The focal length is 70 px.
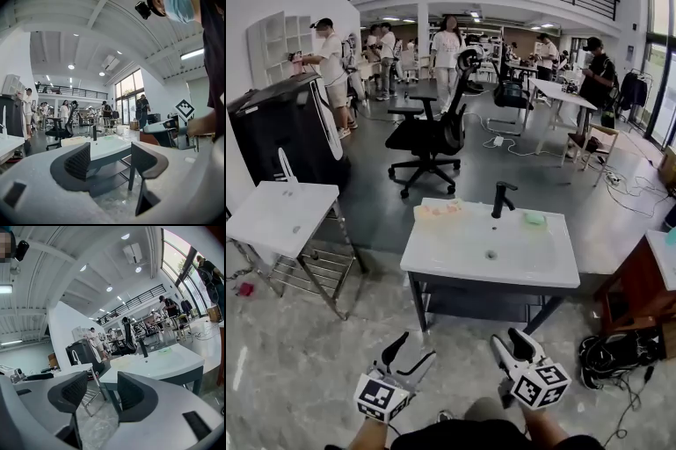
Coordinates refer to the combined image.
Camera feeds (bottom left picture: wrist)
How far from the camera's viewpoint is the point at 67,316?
2832 millimetres

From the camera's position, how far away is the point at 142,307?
5.528 meters

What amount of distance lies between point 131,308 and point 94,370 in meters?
5.857

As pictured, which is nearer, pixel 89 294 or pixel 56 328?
pixel 56 328

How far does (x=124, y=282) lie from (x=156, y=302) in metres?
3.391

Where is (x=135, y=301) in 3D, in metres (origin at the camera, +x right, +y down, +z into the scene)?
(2.254, -3.421, 5.956)

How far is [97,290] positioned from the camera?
5.757 m

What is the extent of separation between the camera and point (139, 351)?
2468mm

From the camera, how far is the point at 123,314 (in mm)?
6179

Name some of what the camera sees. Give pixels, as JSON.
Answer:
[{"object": "sink table", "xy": [167, 358]}]

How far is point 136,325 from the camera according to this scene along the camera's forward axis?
19.822 ft

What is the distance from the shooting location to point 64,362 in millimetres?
1432

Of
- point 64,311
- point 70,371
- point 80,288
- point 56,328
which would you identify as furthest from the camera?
point 80,288

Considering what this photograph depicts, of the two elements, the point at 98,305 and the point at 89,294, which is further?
the point at 98,305

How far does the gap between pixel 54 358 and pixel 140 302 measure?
7178mm

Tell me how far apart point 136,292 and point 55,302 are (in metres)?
6.640

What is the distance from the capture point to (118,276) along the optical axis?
191.57 inches

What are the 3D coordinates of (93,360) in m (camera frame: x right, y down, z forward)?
(-0.473, 0.608, 1.706)
